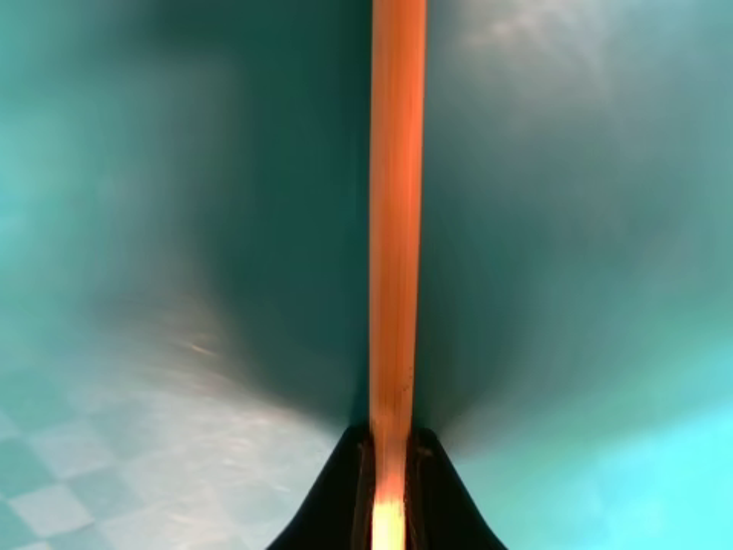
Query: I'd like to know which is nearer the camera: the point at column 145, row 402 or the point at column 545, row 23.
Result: the point at column 545, row 23
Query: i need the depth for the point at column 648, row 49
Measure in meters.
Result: 0.070 meters
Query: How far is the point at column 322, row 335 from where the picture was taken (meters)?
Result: 0.087 meters
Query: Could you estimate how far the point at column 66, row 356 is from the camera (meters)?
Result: 0.088 meters
